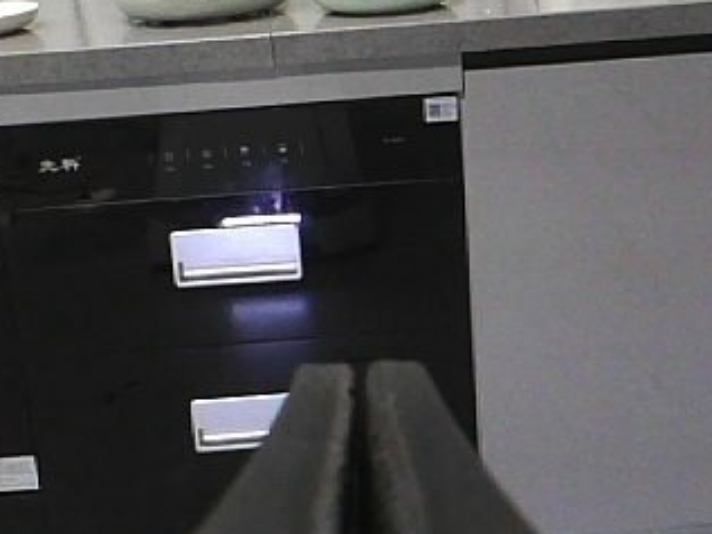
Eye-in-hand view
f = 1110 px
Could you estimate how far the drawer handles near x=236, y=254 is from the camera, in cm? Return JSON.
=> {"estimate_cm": 142}
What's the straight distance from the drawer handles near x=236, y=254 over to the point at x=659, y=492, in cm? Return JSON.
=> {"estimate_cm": 66}
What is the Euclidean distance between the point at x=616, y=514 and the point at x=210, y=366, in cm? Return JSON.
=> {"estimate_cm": 59}
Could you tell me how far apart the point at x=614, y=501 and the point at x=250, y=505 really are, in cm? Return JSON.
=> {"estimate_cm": 153}
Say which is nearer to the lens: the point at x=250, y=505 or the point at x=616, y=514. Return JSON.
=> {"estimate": "point at x=250, y=505"}
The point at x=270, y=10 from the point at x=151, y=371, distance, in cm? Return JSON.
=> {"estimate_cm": 50}
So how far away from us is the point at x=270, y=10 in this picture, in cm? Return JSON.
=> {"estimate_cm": 148}
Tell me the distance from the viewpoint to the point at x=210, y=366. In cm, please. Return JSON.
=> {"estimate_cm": 147}
